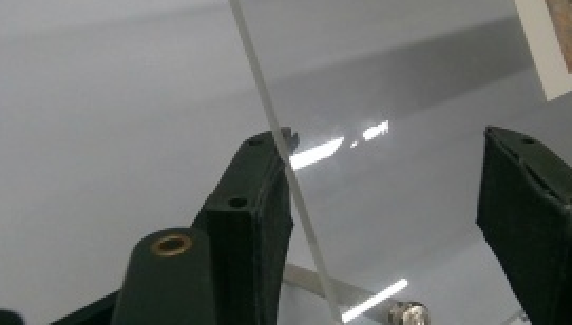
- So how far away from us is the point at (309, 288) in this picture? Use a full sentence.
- Looking through the camera, the point at (309, 288) is about 0.155 m away.
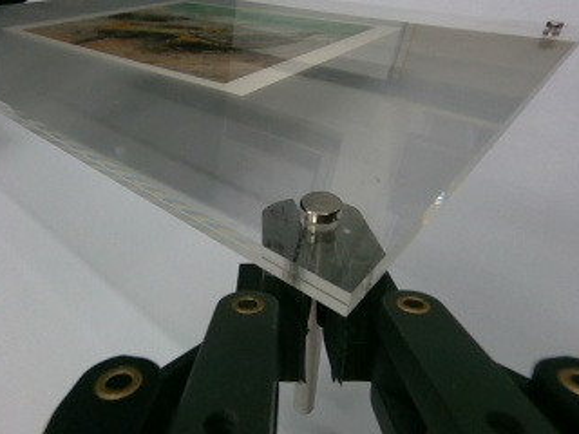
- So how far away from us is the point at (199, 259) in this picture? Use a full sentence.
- Looking through the camera, the point at (199, 259) is about 0.161 m away.
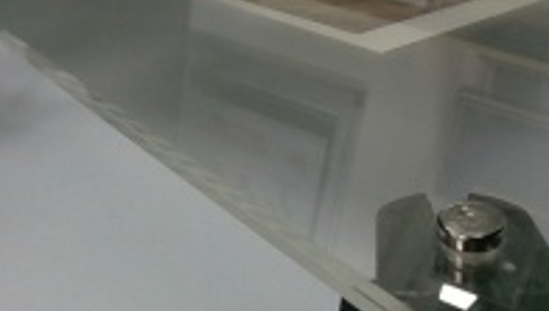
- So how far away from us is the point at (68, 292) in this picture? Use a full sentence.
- Looking through the camera, the point at (68, 292) is about 0.212 m away.
